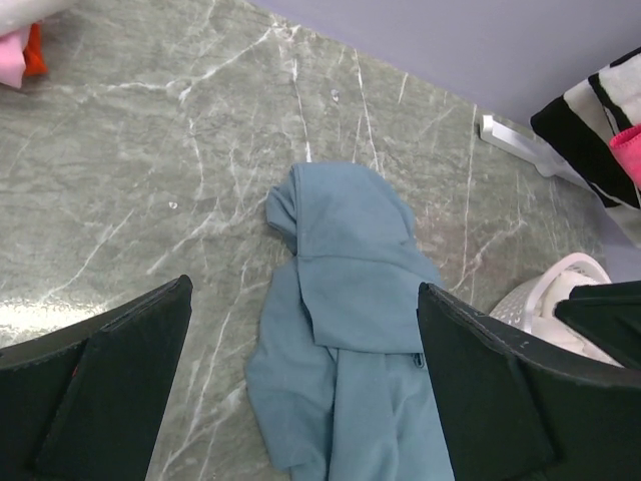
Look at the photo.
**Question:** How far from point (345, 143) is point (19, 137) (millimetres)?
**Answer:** 321 mm

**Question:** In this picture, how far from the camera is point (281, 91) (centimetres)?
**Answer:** 45.0 cm

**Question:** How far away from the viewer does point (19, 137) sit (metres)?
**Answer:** 0.308 m

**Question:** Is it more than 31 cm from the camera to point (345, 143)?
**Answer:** yes

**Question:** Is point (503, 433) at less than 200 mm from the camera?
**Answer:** yes

